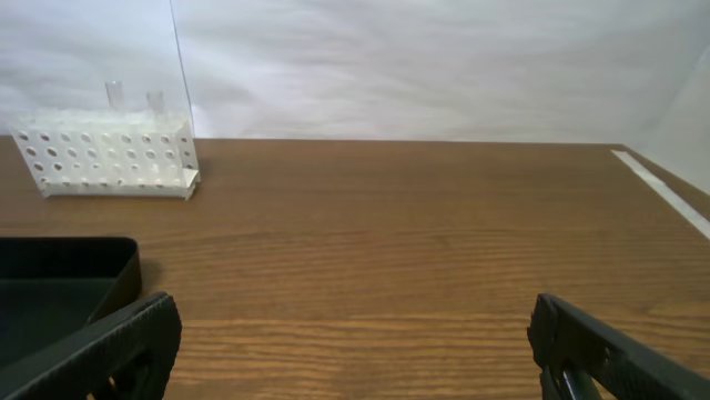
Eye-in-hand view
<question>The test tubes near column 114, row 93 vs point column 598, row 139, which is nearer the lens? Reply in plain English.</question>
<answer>The test tubes near column 114, row 93 is the nearer one.</answer>
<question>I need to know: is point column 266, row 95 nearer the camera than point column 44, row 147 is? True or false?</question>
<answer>false</answer>
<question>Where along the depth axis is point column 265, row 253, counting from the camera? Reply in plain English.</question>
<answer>It's roughly 0.372m from the lens.</answer>
